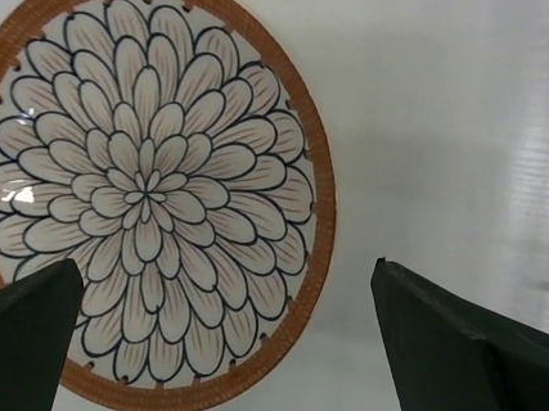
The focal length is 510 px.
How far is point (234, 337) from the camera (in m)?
0.233
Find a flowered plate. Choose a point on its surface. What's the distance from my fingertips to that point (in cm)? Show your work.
Where the fingertips would meet: at (223, 269), depth: about 14.9 cm
Flowered plate: at (140, 132), depth: about 25.1 cm
Forward = object depth - fingertip depth = 25.1 - 14.9 = 10.2 cm
Right of the fingertips: about -4.6 cm
Down from the fingertips: about -5.5 cm
Distance = sqrt(forward^2 + right^2 + down^2) = sqrt(10.2^2 + (-4.6)^2 + (-5.5)^2) = 12.5 cm
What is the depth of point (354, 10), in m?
0.213
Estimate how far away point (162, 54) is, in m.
0.238
